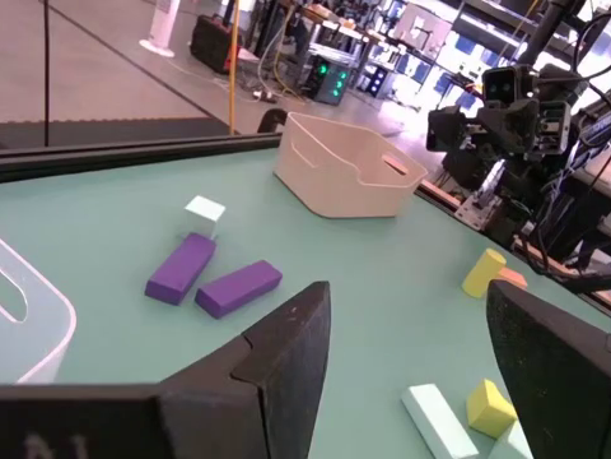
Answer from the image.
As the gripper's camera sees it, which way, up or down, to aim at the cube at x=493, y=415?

The answer is down.

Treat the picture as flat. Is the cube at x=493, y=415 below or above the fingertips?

In the picture, the cube at x=493, y=415 is below the fingertips.

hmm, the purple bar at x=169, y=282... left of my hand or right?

My answer: left.

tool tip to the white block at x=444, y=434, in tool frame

Roughly 0.044 m right, 0.175 m down and 0.126 m forward.

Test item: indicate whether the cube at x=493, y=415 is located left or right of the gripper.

Right.

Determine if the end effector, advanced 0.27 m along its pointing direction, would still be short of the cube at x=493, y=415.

no

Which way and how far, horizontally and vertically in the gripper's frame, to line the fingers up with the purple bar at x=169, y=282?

In the gripper's own frame, pointing the fingers straight at the purple bar at x=169, y=282 calls for a shift of 0.151 m left and 0.076 m down.

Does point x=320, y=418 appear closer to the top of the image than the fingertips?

No.

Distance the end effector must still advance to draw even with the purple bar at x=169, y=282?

0.164 m from the fingertips.

